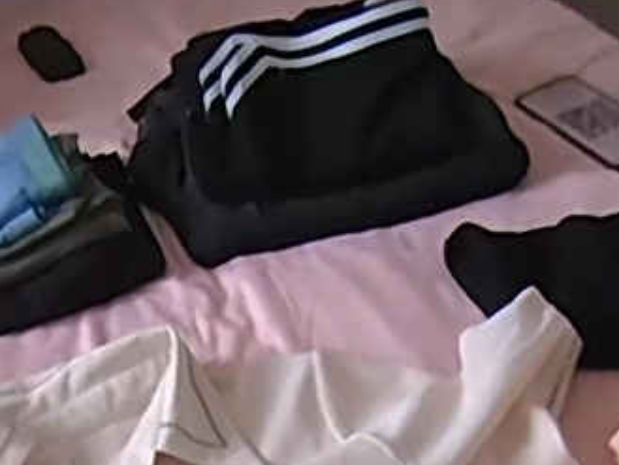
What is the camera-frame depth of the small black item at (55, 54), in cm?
128.8
